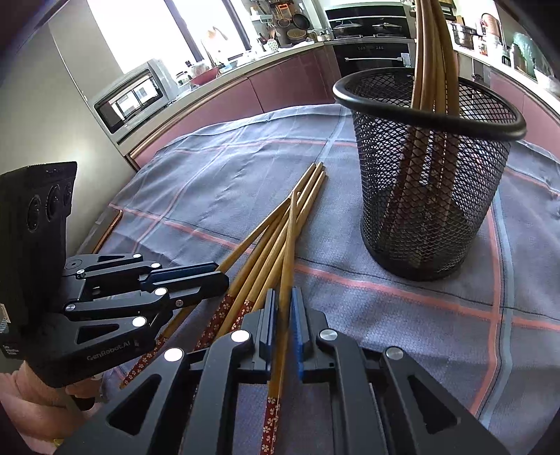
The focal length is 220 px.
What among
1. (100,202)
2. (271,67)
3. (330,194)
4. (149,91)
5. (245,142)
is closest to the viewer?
(330,194)

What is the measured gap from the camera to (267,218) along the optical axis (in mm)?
164

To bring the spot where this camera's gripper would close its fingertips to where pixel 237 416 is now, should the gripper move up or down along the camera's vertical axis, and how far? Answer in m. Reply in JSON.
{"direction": "down", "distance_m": 0.062}

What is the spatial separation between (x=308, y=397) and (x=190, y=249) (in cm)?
15.4

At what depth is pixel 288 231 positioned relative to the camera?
0.146 m

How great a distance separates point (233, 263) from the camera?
15.5 centimetres

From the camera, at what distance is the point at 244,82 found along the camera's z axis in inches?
32.77

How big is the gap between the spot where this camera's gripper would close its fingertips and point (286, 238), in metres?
0.041

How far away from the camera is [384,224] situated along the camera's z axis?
0.337 feet

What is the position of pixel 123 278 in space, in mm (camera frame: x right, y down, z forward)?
(-114, 26, 124)

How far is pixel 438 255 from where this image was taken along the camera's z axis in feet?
0.295

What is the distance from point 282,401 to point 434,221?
11.6 centimetres

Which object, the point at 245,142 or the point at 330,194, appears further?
the point at 245,142

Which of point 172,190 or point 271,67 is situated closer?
point 172,190

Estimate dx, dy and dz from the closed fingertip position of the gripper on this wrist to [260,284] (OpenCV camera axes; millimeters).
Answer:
(-14, -10, 5)

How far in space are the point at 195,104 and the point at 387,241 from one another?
2.827 ft

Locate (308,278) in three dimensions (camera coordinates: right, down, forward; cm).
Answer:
(1.7, 2.2, 13.1)

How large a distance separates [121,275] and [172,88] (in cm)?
97.7

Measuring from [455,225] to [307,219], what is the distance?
10.6 centimetres

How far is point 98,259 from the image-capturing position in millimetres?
129

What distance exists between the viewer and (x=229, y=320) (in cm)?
12.3

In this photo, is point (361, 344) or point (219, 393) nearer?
point (219, 393)

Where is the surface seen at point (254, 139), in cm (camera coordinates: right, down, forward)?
(-3.7, -14.4, 27.5)

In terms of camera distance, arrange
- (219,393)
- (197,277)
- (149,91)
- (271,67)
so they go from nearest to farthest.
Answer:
(219,393)
(197,277)
(149,91)
(271,67)

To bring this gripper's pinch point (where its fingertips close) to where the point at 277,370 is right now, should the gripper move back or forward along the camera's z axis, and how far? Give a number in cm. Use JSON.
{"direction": "back", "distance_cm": 3.1}

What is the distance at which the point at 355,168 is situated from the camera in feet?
0.585

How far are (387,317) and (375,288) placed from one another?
0.019 m
